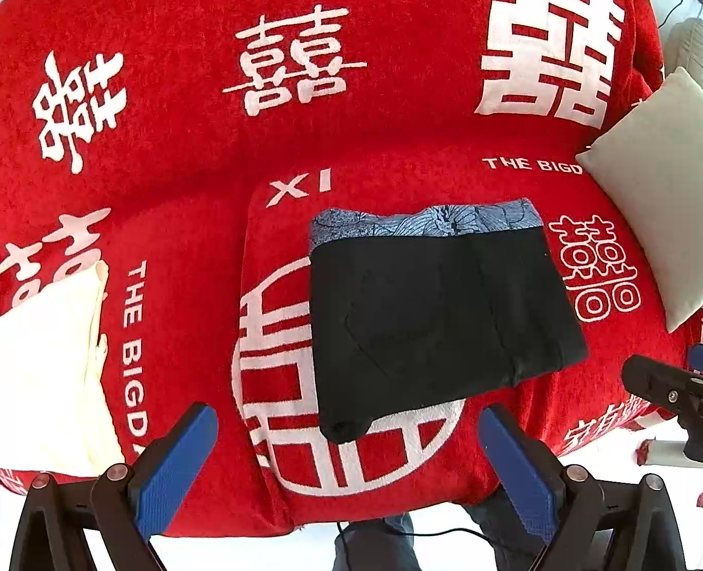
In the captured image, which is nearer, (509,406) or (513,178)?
(509,406)

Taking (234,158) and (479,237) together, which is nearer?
(479,237)

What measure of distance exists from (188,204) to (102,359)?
267 millimetres

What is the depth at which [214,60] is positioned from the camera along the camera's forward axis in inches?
12.01

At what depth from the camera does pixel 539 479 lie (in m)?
0.060

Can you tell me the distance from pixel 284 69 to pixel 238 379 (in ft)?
1.276

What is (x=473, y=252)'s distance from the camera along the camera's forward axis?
30.0 cm

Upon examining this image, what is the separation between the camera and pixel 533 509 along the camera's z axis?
58mm

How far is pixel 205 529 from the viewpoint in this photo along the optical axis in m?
0.284

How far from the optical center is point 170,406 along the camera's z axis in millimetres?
308

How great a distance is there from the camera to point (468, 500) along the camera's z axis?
31.4 cm

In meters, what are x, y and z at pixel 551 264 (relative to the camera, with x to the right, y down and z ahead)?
(0.214, -0.026, 0.291)

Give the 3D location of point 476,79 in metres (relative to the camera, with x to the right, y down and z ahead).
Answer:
(0.181, -0.304, 0.364)

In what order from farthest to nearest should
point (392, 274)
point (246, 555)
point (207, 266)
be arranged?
point (246, 555)
point (207, 266)
point (392, 274)

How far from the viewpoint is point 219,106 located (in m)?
0.351

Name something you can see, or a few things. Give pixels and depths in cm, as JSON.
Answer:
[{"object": "sofa", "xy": [395, 133], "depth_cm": 43.9}]

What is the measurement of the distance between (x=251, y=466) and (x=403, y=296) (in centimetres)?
25.0

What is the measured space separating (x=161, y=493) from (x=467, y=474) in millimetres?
328
